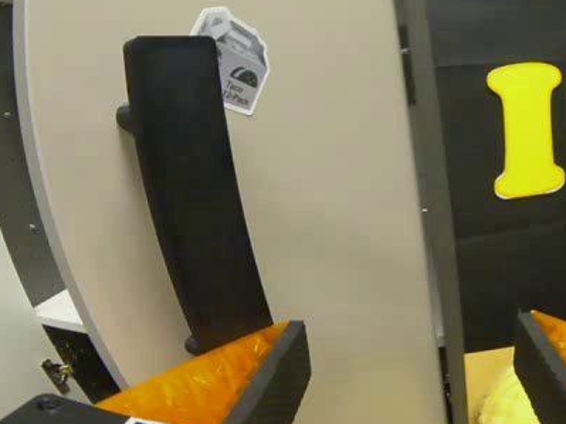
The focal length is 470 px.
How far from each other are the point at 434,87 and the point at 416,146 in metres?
0.049

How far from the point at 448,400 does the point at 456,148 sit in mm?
658

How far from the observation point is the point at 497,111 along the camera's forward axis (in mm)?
836

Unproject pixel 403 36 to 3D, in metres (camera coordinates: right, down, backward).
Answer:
(0.080, -0.136, -0.280)

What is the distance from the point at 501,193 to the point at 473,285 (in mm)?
265

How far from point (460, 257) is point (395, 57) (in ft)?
2.646

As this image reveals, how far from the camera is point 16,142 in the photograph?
0.506 m

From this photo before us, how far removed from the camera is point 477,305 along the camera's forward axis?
1013 mm

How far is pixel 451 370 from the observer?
1.166 ft

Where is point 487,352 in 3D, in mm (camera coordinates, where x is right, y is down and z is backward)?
(351, 312, -748)

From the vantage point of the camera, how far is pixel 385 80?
272 millimetres

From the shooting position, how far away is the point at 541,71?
784 millimetres

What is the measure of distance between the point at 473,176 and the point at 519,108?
0.195 m

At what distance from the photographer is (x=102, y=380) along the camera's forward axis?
0.586 meters

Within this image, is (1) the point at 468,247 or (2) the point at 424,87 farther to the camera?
(1) the point at 468,247

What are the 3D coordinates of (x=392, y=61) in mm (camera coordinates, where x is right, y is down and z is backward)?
(70, -111, -275)

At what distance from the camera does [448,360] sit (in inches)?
13.84

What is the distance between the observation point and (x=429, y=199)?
1.019 ft

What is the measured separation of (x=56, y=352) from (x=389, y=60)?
1.804ft
